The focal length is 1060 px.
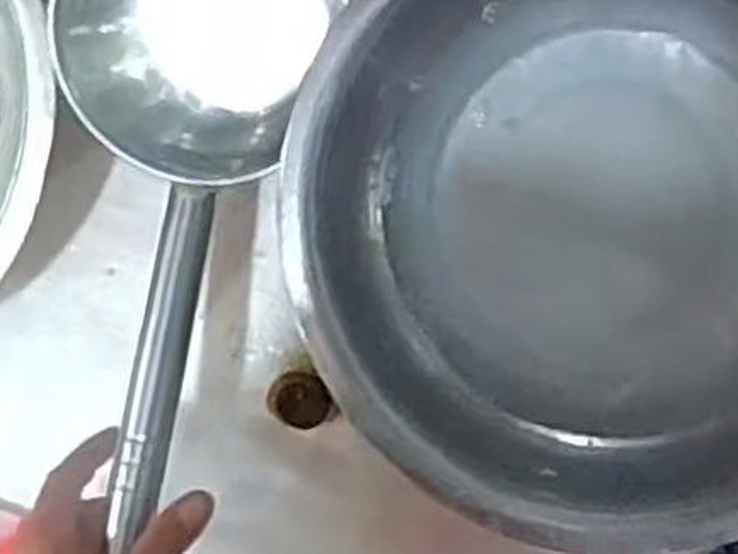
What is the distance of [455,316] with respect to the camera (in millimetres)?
586

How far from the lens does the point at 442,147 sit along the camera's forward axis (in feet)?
1.909

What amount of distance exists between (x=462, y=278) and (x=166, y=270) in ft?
0.518

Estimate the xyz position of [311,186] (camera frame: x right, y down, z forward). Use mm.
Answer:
(-28, -44, 520)

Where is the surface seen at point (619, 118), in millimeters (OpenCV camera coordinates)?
(139, -88, 576)

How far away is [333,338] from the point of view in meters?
0.523

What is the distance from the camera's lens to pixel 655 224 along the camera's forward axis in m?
0.579

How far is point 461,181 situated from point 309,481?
0.623 ft

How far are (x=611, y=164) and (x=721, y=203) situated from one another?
0.212 ft

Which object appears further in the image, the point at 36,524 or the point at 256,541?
the point at 256,541

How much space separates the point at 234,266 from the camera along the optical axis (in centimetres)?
61.4

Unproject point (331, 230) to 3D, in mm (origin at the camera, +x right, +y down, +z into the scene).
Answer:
(-18, -23, 531)

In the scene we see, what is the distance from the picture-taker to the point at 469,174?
58.4cm

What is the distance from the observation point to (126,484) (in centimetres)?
52.8

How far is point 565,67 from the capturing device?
57.2 centimetres

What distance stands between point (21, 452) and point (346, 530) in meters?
0.187

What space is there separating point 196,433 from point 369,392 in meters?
0.145

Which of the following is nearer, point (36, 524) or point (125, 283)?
point (36, 524)

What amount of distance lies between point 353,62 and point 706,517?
0.275 m

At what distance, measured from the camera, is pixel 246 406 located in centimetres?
62.2
